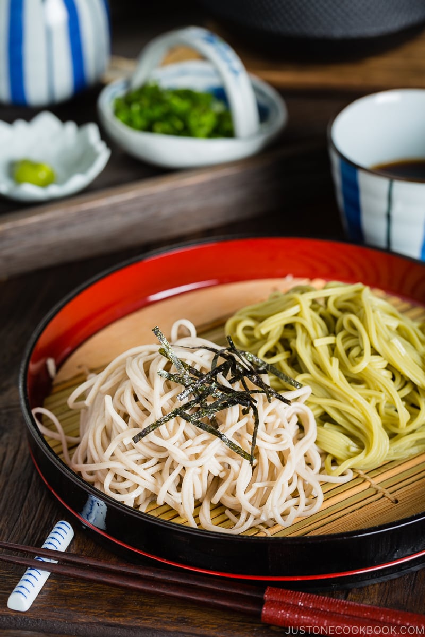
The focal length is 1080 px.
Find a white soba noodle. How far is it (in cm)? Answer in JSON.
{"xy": [192, 448], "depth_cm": 46.2}
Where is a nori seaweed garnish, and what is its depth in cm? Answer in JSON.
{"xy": [218, 390], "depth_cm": 47.4}
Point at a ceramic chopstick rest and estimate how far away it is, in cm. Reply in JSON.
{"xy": [37, 573], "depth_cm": 44.7}
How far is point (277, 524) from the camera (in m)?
0.456
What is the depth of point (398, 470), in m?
0.481
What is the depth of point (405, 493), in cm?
46.8
